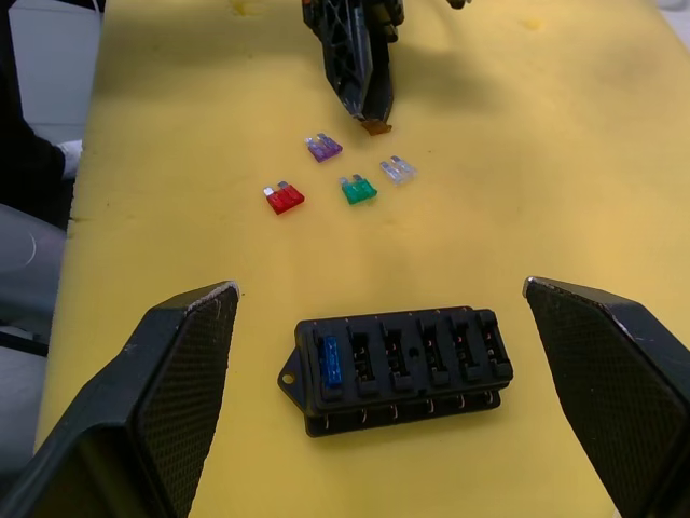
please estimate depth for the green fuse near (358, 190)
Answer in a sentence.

The distance from the camera to the green fuse near (358, 190) is 10 inches.

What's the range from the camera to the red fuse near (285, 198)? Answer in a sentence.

The range from the camera to the red fuse near (285, 198) is 9 inches.

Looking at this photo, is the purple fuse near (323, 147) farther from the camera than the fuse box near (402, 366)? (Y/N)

Y

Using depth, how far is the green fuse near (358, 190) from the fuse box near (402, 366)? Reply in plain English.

Straight-line distance, the green fuse near (358, 190) to the fuse box near (402, 366): 4 inches.

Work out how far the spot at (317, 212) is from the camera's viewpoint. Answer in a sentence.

The depth of the spot at (317, 212) is 10 inches.

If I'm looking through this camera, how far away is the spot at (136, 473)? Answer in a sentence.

In camera coordinates, the spot at (136, 473) has a depth of 2 inches.

